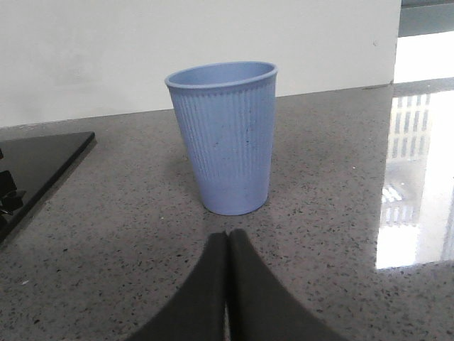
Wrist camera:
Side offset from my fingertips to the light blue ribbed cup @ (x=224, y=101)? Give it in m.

left: 0.004 meters

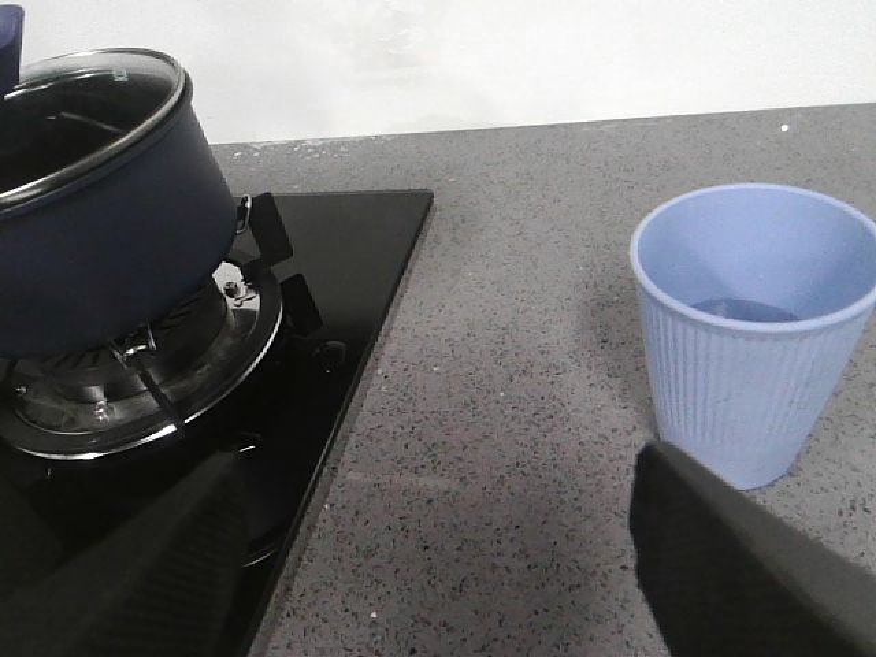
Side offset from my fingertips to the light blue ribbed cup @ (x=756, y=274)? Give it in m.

right: 0.128 meters

